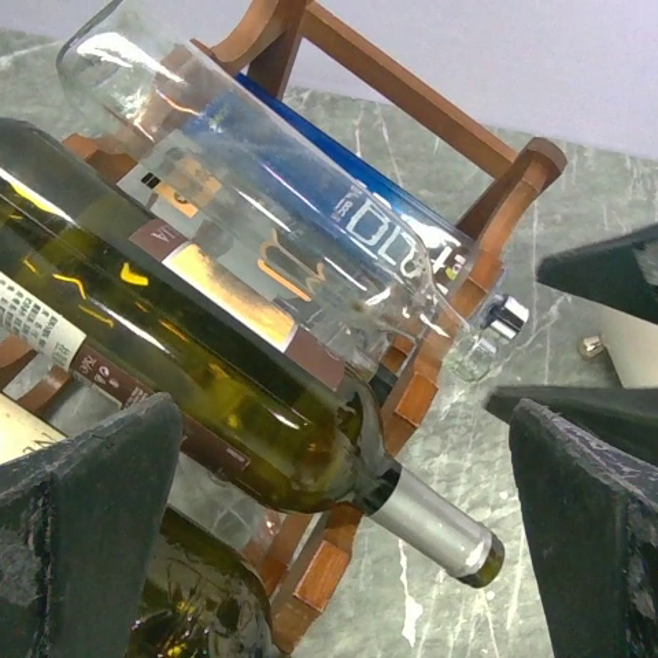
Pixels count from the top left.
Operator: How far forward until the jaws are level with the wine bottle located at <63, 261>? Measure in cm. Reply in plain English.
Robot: Around 7.3cm to go.
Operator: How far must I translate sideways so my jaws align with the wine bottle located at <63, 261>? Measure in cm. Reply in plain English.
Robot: About 10.5cm to the left, I think.
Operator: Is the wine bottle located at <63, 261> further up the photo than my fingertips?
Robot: Yes.
